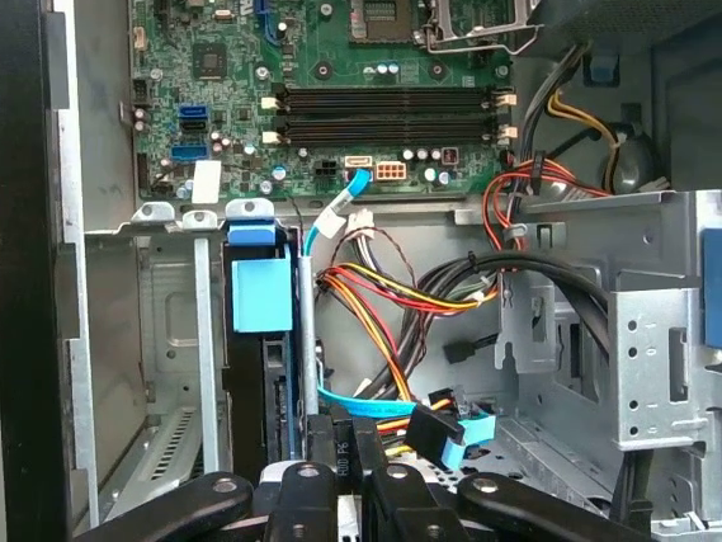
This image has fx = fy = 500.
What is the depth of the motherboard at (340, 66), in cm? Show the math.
Real size: about 24.2 cm
Edge pixels: (132, 66), (510, 66)
Size in pixels = 510 - 132 = 378 px
Distance from the camera = focal length * real size / size in pixels = 500 * 24.2 / 378 = 32.0 cm
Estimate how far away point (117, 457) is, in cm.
24.1
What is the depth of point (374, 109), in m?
0.317
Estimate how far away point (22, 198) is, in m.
0.158
